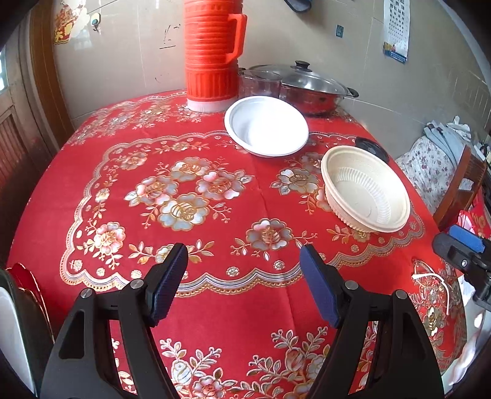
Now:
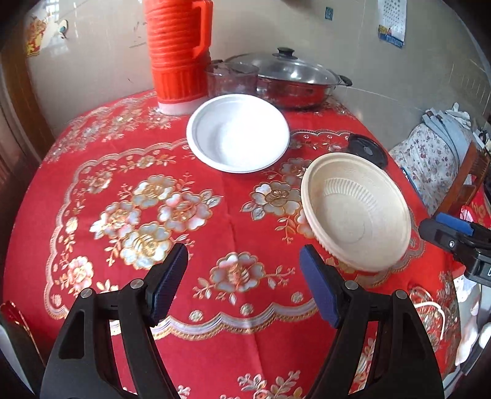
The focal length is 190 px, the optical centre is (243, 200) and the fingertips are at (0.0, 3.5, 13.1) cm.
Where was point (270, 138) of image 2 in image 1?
[292, 133]
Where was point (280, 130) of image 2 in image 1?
[300, 126]
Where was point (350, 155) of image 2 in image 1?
[357, 149]
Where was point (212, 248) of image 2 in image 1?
[246, 215]
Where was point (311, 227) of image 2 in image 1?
[329, 202]
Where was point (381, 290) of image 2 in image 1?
[387, 259]
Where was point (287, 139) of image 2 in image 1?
[306, 134]
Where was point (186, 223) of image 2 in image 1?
[222, 194]
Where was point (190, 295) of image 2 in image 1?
[227, 253]
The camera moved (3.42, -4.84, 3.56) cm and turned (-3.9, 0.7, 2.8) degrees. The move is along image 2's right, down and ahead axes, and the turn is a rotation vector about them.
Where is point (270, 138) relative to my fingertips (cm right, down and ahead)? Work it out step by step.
Same point in image 1: (292, 133)
Lens distortion: too large to triangulate
Estimated depth ≈ 24.9 cm
Right of the camera ≈ 3.8 cm
Down from the camera ≈ -8.5 cm
Offset = (right, down, depth) − fingertips = (3.8, -8.5, 24.9) − (0.0, 3.5, 13.1) = (3.8, -12.0, 11.8) cm
Between the fingers? no
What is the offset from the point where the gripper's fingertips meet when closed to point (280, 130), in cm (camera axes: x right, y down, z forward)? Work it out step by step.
Same point in image 1: (300, 126)
Lens distortion: too large to triangulate
Estimated depth ≈ 23.9 cm
Right of the camera ≈ 5.0 cm
Down from the camera ≈ -9.5 cm
Offset = (right, down, depth) − fingertips = (5.0, -9.5, 23.9) − (0.0, 3.5, 13.1) = (5.0, -13.0, 10.8) cm
Between the fingers? no
